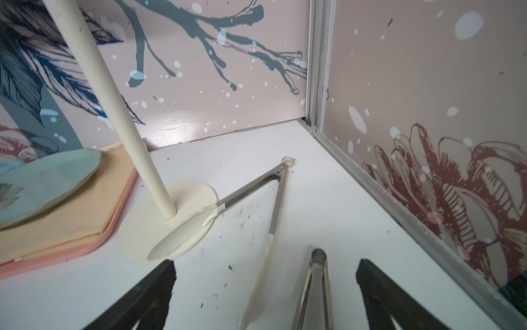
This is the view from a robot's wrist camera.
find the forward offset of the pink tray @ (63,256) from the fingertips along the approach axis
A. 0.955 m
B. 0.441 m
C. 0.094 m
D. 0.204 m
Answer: C. 0.094 m
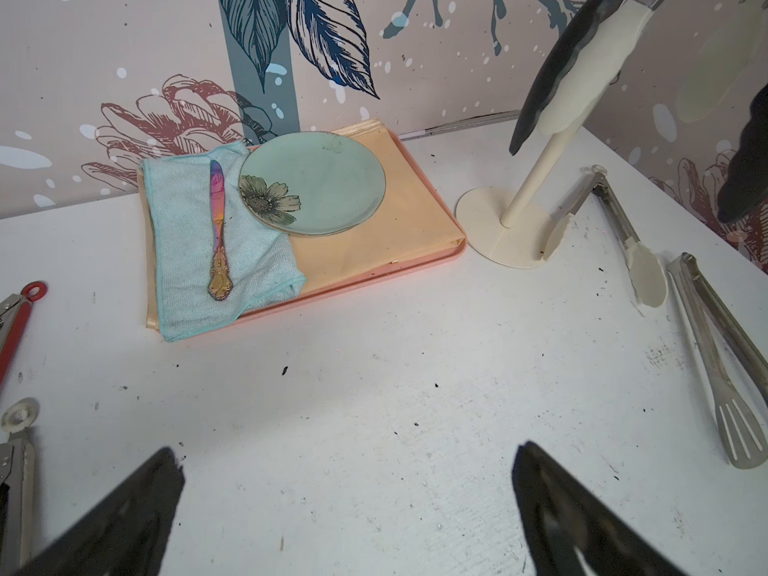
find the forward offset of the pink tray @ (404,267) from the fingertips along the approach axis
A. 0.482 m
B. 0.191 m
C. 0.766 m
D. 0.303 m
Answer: D. 0.303 m
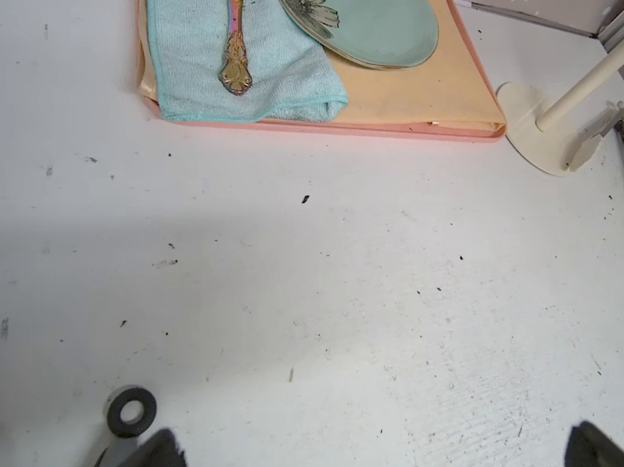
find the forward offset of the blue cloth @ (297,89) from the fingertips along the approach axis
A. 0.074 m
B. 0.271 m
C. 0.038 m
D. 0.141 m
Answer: B. 0.271 m
